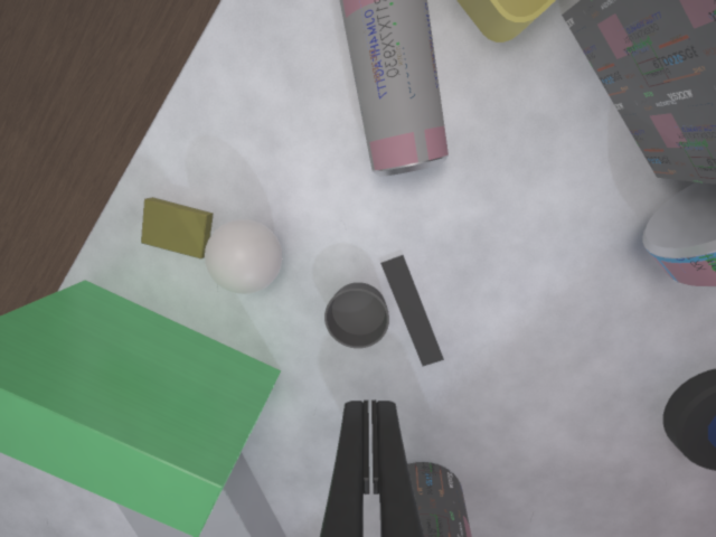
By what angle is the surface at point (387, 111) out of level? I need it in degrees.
20°.
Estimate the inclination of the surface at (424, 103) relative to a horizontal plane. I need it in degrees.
32°.
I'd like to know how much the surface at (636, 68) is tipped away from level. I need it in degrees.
90°.
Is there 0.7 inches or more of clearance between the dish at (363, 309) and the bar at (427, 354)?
Nope.
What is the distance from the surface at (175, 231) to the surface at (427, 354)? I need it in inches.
9.2 inches.
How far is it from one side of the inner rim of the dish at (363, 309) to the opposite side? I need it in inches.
1.9 inches.
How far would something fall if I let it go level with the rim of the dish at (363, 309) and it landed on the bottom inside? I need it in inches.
0.7 inches.
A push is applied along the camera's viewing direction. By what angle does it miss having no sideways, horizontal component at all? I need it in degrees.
18°.
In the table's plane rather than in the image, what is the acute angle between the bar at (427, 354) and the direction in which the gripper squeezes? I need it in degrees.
69°.
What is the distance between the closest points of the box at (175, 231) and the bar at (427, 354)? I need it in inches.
5.6 inches.
